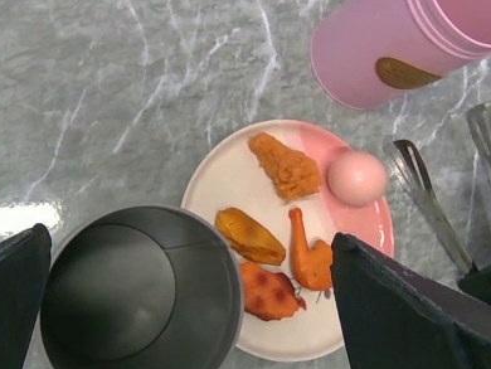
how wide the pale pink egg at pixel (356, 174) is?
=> In reality, the pale pink egg at pixel (356, 174) is 5.1 cm wide.
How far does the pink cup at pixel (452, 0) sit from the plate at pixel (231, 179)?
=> The Euclidean distance from the plate at pixel (231, 179) to the pink cup at pixel (452, 0) measures 24.8 cm.
